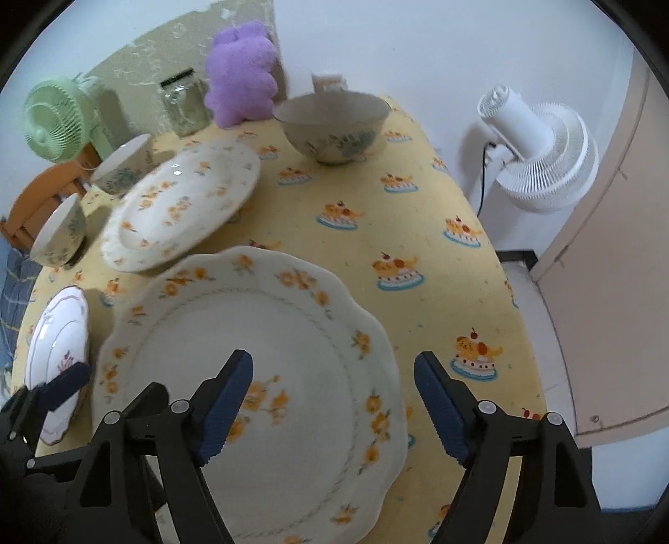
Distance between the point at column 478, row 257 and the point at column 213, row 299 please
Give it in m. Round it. Around 0.22 meters
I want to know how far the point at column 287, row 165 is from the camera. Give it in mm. Around 284 millimeters
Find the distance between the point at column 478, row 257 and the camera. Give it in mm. Around 198 millimeters
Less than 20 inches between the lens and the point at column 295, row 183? Yes
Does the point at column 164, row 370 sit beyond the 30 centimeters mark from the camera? No
